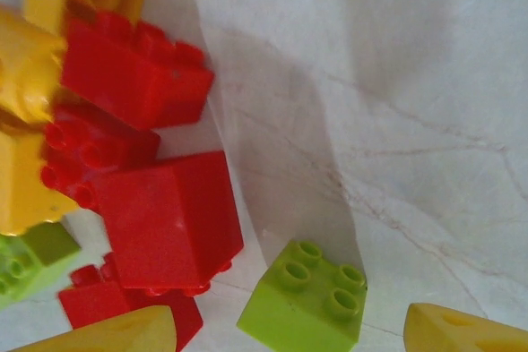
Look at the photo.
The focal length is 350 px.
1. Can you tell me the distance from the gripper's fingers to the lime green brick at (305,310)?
The gap is 0.6 centimeters.
